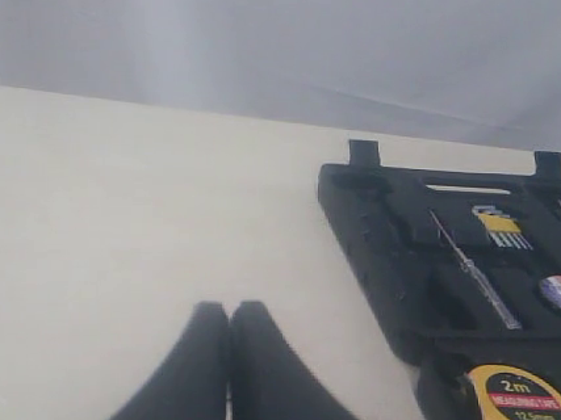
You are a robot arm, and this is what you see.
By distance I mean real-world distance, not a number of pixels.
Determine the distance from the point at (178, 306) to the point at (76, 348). Roughly 7.1 cm in a straight line.
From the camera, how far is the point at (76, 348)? Depth: 36.2 cm.
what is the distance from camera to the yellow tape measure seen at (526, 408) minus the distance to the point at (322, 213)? Just about -21.3 cm.
